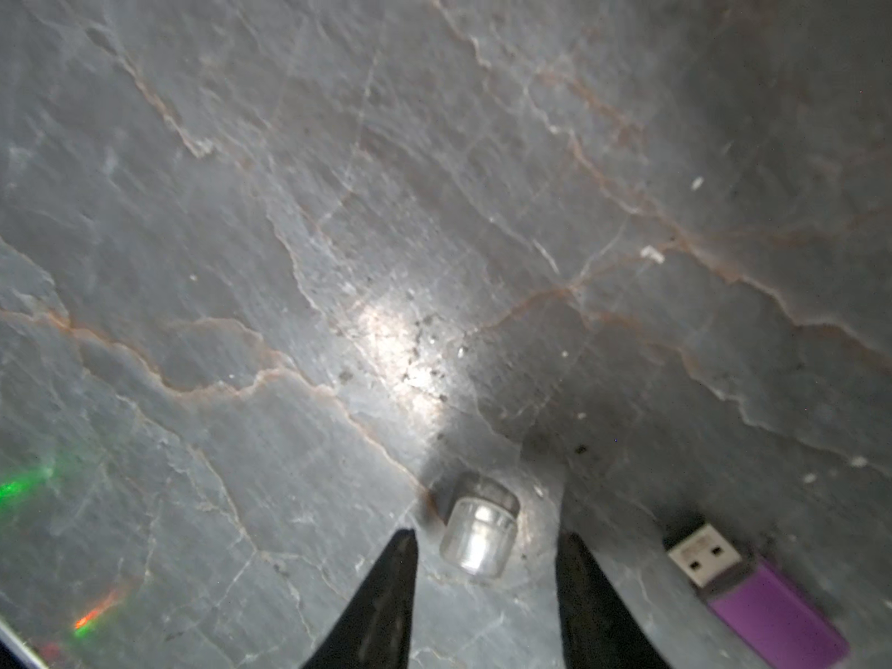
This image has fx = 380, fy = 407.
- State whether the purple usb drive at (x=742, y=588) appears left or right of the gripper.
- Right.
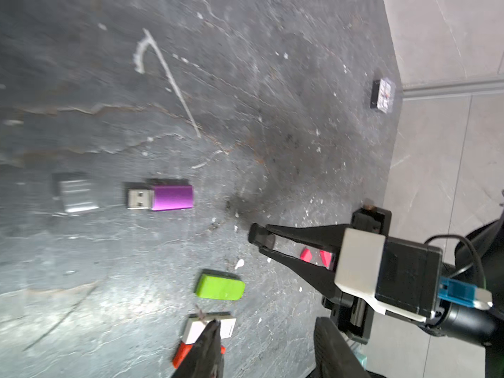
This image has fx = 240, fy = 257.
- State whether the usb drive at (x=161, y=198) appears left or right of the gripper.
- Left.
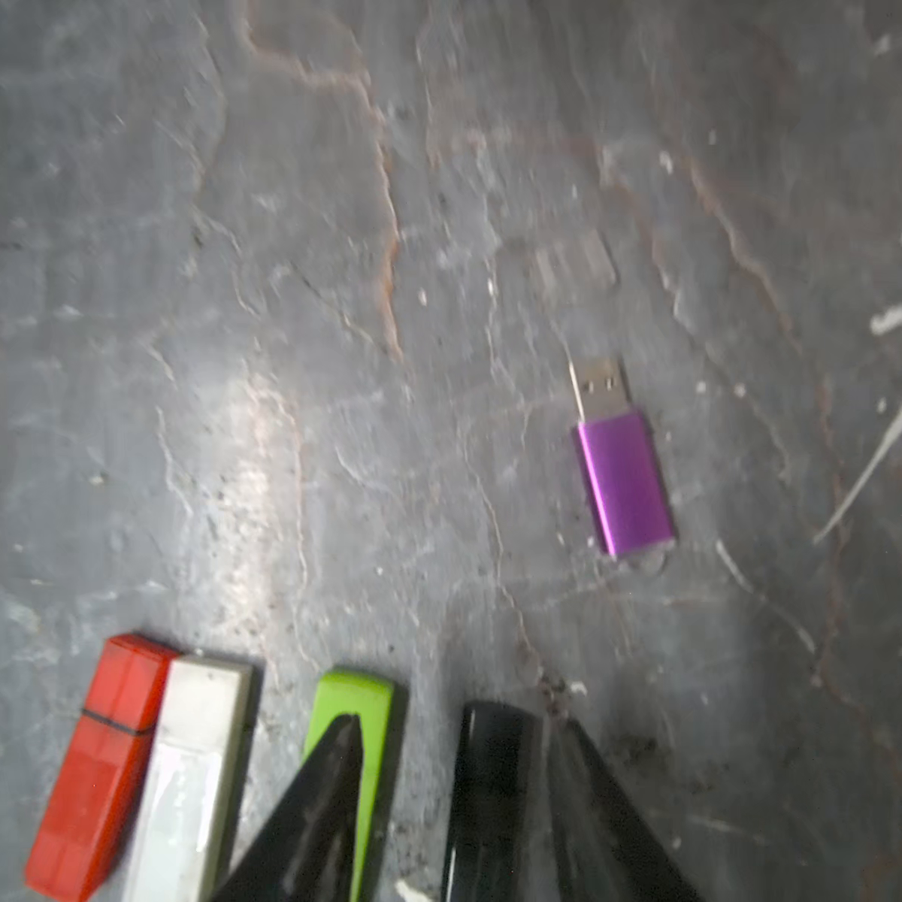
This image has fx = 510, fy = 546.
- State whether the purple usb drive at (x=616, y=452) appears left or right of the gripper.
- Right.
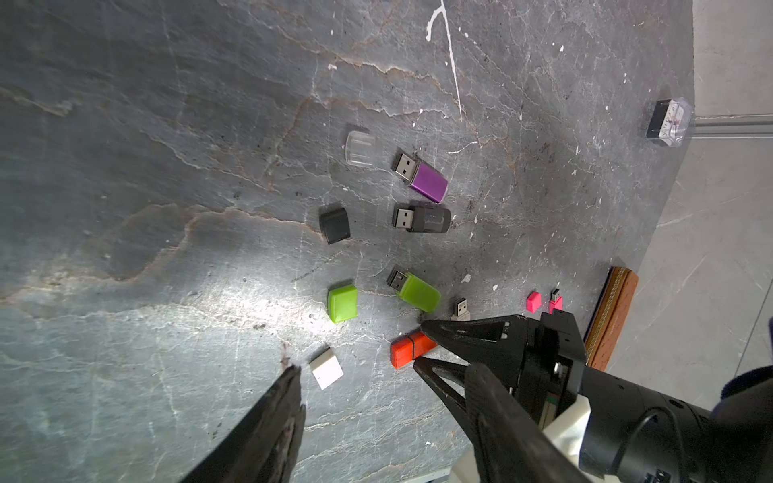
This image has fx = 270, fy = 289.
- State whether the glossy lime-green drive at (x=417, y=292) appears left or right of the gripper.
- Right.
